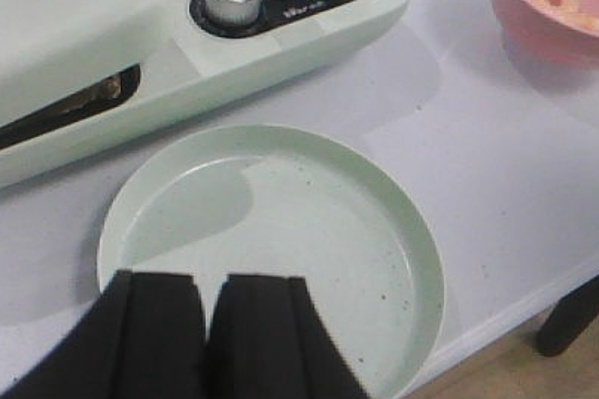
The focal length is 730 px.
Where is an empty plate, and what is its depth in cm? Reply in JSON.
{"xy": [404, 222], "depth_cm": 42.2}
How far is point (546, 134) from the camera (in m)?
0.49
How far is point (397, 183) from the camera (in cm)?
42.7
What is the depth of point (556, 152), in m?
0.48
